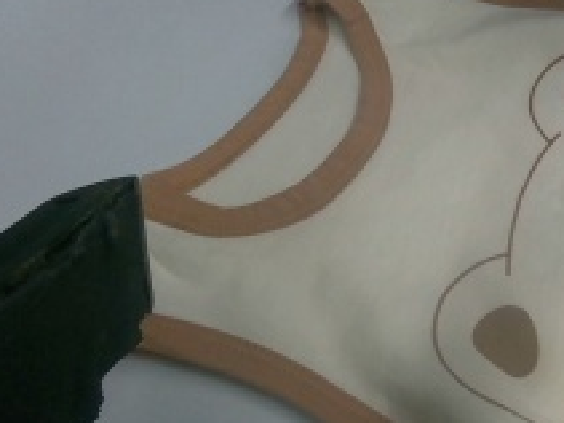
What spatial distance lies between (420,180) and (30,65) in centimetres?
17.1

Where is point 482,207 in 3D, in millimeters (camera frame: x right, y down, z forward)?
(73, -1, 203)

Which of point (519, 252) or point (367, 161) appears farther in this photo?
point (367, 161)

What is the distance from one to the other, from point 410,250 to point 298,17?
0.122 metres

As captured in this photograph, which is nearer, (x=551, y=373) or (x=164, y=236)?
(x=551, y=373)

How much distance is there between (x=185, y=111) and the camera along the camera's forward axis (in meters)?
0.239

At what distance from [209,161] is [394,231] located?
0.075 metres

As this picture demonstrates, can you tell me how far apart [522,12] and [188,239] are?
17.5 centimetres

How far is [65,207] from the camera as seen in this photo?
82 mm

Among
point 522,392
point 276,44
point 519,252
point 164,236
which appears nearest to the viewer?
point 522,392

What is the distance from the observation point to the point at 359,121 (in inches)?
8.93

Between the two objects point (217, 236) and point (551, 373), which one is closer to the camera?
point (551, 373)

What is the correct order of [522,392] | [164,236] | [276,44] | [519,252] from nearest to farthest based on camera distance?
[522,392], [519,252], [164,236], [276,44]

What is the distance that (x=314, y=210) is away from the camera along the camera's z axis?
211 millimetres

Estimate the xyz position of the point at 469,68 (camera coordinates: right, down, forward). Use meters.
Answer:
(0.079, -0.060, 0.233)

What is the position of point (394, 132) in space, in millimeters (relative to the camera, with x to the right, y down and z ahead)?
(44, -31, 223)

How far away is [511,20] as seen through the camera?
24.3cm

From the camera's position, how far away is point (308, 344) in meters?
0.188

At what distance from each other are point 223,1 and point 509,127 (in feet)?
0.462

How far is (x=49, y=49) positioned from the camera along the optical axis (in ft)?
0.866

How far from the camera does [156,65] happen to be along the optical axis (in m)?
0.253

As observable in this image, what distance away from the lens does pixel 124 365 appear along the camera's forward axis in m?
0.193

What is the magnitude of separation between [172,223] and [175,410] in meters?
0.063
